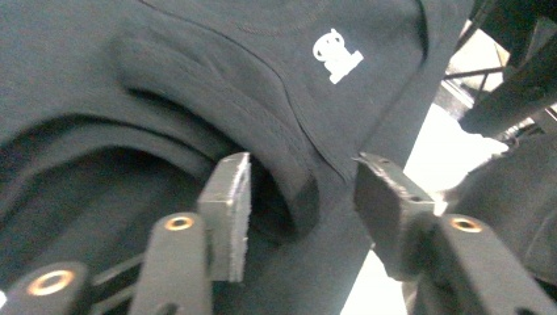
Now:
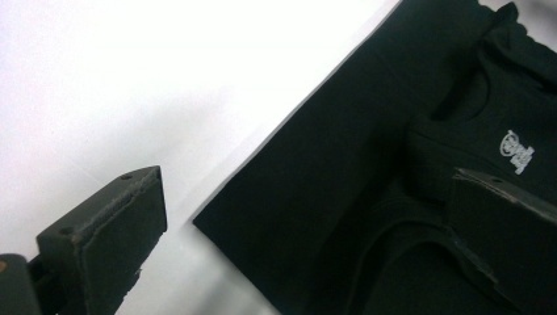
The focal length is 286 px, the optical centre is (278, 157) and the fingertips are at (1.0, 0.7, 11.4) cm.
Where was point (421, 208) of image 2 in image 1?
[125, 103]
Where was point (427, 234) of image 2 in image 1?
[123, 137]
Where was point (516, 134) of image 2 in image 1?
[342, 36]
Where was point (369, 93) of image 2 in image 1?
out of view
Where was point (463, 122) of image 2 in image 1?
[259, 11]
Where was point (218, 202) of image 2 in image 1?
out of view
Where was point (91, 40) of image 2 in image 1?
out of view
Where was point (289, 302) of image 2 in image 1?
out of view
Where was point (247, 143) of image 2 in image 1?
out of view
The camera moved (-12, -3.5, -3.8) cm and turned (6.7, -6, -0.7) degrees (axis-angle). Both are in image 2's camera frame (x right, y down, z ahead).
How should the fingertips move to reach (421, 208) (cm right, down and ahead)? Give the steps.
In image 1: (125, 103)
Lens distortion: small
Corrected for the turn = (125, 103) rotated by (-6.7, 6, 0.7) degrees = (164, 137)
Parallax in x = 164 - 421 = -257 px
Pixels from centre = 164 - 278 = -114 px
Depth = (focal length * move right - pixels from centre * move ahead) / parallax = (286 * (-12) - (-114) * (-3.8)) / (-257) = (-3432 - 433.2) / (-257) = -3865.2 / (-257) = 15.0 cm
Right of the camera = (x - centre x) * depth / focal length = (421 - 278) * 15.0 / 286 = 7.5 cm
Down from the camera = (y - centre y) * depth / focal length = (208 - 157) * 15.0 / 286 = 2.7 cm
From the fingertips = (right, down, depth) - fingertips = (7.5, 2.7, 15.0) - (1.0, 0.7, 11.4) = (6.5, 2.0, 3.6) cm
Between the fingers? no
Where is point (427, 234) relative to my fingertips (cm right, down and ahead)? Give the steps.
In image 1: (123, 137)
Lens distortion: small
Corrected for the turn = (123, 137) rotated by (-6.7, 6, 0.7) degrees = (160, 169)
Parallax in x = 160 - 427 = -267 px
Pixels from centre = 160 - 278 = -118 px
Depth = (focal length * move right - pixels from centre * move ahead) / parallax = (286 * (-12) - (-118) * (-3.8)) / (-267) = (-3432 - 448.4) / (-267) = -3880.4 / (-267) = 14.5 cm
Right of the camera = (x - centre x) * depth / focal length = (427 - 278) * 14.5 / 286 = 7.6 cm
Down from the camera = (y - centre y) * depth / focal length = (234 - 157) * 14.5 / 286 = 3.9 cm
From the fingertips = (right, down, depth) - fingertips = (7.6, 3.9, 14.5) - (1.0, 0.7, 11.4) = (6.6, 3.2, 3.1) cm
Between the fingers? no
